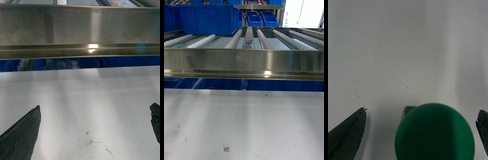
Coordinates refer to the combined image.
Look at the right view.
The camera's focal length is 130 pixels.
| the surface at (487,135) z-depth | 8.4 cm |
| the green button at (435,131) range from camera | 6.7 cm |
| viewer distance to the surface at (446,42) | 15.8 cm |
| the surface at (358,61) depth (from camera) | 14.3 cm |
